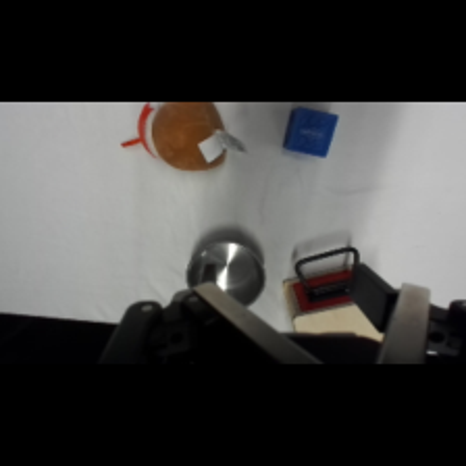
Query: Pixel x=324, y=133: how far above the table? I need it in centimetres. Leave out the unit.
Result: 5.2
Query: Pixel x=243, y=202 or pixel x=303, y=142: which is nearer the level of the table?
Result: pixel x=243, y=202
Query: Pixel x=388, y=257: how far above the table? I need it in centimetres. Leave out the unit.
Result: 0.0
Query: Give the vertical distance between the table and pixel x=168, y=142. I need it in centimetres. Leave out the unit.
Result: 7.0
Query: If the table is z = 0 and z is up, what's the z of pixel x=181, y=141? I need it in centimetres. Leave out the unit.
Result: 7.5
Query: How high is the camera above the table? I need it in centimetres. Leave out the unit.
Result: 42.0
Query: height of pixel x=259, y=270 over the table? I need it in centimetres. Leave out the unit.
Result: 2.5
